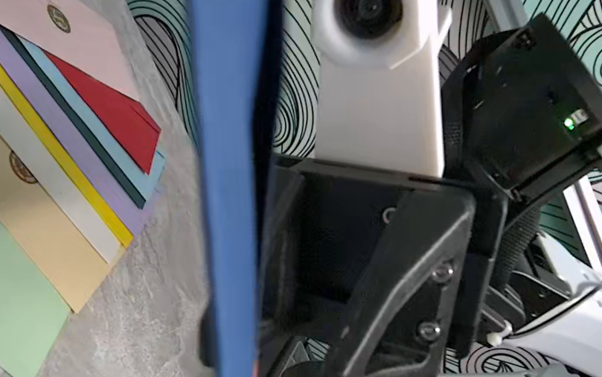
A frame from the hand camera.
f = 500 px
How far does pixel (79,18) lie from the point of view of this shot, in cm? 56.0 centimetres
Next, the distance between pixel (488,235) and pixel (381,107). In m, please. 0.061 metres
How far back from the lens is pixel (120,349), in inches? 16.1 inches
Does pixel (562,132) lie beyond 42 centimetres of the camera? No
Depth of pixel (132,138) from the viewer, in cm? 55.5 centimetres
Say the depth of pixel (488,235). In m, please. 0.201 metres
